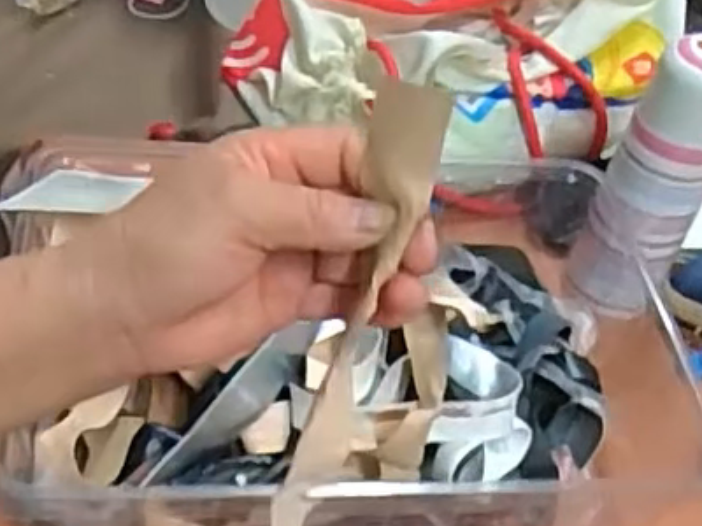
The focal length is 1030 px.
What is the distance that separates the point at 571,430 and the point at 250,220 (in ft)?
1.18

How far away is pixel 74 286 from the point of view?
1.097 ft

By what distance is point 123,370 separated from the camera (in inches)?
13.68

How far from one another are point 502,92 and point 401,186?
1.515ft

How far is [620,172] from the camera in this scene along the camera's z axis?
674mm

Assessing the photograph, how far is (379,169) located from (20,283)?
0.12 metres

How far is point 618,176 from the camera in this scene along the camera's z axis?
2.212ft

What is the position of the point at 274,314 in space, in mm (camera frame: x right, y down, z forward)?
(-29, 19, 378)

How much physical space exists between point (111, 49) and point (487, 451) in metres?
0.60

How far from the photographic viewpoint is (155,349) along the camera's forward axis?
345 mm

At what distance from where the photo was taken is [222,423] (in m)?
0.56

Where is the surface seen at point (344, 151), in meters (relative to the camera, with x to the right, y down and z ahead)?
(-0.003, -0.038, 0.354)

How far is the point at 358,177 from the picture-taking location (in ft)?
1.16

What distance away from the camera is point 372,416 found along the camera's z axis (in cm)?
54.7

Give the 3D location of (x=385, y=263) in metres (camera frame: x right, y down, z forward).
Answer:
(0.011, 0.001, 0.348)

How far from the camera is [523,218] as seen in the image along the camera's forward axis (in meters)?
0.80

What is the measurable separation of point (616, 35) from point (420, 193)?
503mm
